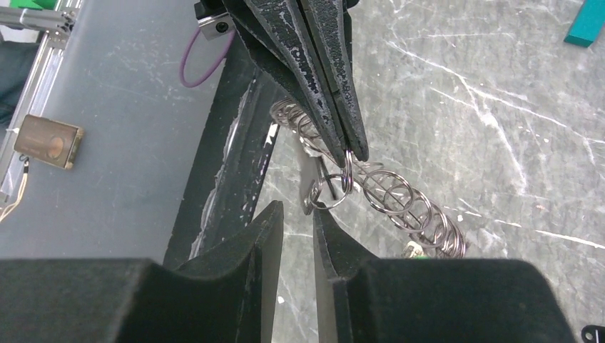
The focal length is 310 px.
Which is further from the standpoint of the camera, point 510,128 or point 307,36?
point 510,128

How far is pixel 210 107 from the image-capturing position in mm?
483

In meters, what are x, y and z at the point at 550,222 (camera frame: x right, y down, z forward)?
(0.263, 0.057, 0.332)

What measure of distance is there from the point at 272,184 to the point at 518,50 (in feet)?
1.151

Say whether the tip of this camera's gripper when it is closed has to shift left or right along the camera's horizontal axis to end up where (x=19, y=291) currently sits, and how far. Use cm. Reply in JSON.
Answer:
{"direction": "left", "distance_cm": 2.4}

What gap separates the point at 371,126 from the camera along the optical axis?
40.8 centimetres

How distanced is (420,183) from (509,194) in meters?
0.096

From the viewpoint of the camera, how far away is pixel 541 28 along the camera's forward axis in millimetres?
367

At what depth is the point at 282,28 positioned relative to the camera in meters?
0.097

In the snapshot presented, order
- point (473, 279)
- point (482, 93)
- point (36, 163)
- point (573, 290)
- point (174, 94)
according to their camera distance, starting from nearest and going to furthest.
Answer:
point (473, 279) < point (573, 290) < point (482, 93) < point (174, 94) < point (36, 163)

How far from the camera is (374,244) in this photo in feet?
1.252

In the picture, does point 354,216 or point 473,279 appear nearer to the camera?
point 473,279

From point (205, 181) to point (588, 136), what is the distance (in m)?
0.481

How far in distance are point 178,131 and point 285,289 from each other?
29.6 centimetres

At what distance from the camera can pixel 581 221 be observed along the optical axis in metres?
0.324

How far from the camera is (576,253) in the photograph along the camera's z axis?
1.051 ft

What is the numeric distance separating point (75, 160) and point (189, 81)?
26.3cm

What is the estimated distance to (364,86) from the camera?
1.379 feet

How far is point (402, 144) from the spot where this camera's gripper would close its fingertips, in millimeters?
278

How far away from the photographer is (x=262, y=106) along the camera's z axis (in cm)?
45.9

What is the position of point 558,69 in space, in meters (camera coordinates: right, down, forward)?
(0.290, -0.116, 0.354)

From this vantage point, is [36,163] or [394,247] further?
[36,163]

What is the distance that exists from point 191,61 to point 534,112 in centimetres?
49.3

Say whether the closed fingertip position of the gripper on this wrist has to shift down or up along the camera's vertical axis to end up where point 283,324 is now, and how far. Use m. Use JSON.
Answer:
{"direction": "down", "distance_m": 0.180}

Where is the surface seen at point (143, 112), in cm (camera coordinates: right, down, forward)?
(-28.1, -9.8, 52.3)

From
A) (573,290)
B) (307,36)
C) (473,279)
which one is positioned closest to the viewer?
(473,279)

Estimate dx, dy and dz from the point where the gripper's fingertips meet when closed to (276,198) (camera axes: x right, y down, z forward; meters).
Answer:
(-0.038, 0.020, 0.280)
